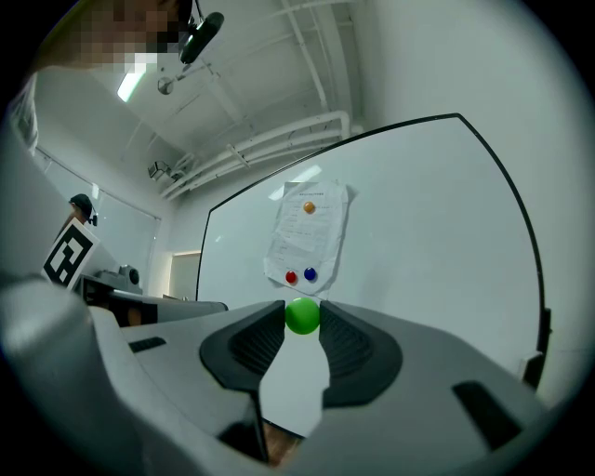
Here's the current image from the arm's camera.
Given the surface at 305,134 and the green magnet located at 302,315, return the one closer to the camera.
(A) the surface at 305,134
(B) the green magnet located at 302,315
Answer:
B
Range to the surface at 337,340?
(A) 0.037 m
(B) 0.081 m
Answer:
B
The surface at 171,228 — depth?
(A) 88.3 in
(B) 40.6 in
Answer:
A
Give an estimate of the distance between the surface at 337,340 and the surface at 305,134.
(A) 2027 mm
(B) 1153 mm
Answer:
A
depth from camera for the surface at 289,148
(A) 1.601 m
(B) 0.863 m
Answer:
A
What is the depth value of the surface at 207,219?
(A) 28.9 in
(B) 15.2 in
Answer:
A
